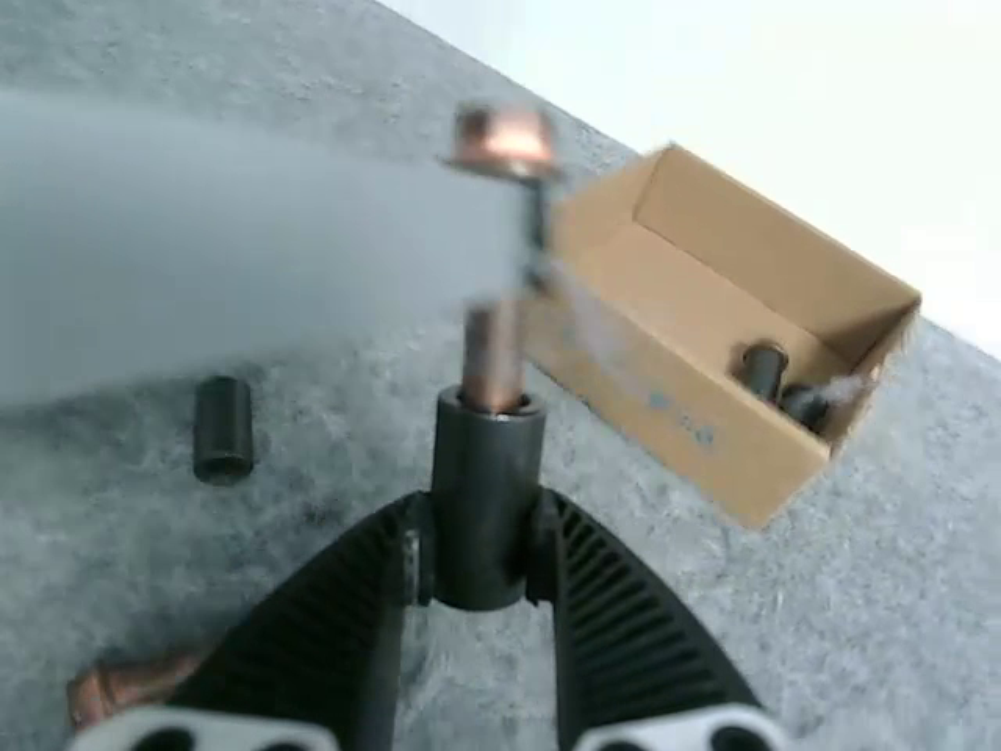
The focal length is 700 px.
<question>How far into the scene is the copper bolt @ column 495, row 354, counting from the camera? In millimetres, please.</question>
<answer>around 105 mm</answer>
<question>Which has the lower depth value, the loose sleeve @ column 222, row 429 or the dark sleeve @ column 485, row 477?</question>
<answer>the dark sleeve</answer>
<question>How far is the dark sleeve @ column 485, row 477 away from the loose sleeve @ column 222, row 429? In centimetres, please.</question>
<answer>around 15.1 cm</answer>
